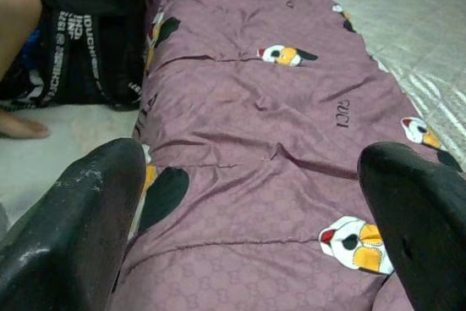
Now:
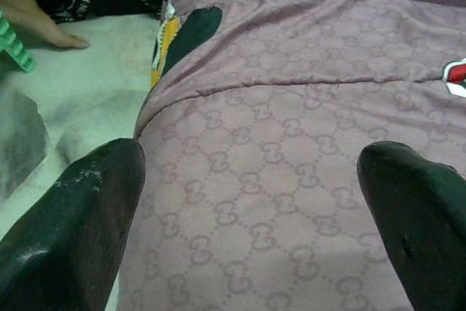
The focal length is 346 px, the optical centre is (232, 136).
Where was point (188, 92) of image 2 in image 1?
[170, 247]
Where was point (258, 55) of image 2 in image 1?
[213, 217]
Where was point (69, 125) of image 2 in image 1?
hidden
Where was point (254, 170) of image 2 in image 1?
[213, 307]
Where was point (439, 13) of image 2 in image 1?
[322, 184]
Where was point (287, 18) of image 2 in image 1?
[231, 187]
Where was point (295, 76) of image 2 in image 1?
[236, 239]
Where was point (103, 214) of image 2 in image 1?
on the gripper
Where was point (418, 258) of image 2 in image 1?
on the gripper
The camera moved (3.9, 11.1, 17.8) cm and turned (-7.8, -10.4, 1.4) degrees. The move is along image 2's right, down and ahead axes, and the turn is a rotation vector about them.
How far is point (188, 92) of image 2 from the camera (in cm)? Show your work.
Same point in image 1: (170, 247)
Lens distortion: small
Corrected for the turn = (170, 247) rotated by (7.8, 10.4, -1.4) degrees = (237, 196)
Shift in y = 196 - 92 = 104 px
Pixels from centre = 196 - 136 = 60 px
Depth = (focal length × move down - pixels from centre × move ahead) / shift = (346 × 11.1 - 60 × 17.8) / 104 = (3840.6 - 1068) / 104 = 2772.6 / 104 = 26.7 cm
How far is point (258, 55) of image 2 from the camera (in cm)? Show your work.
Same point in image 1: (213, 217)
Lens distortion: small
Corrected for the turn = (213, 217) rotated by (7.8, 10.4, -1.4) degrees = (277, 168)
Shift in y = 168 - 55 = 113 px
Pixels from centre = 168 - 136 = 32 px
Depth = (focal length × move down - pixels from centre × move ahead) / shift = (346 × 11.1 - 32 × 17.8) / 113 = (3840.6 - 569.6) / 113 = 3271 / 113 = 28.9 cm
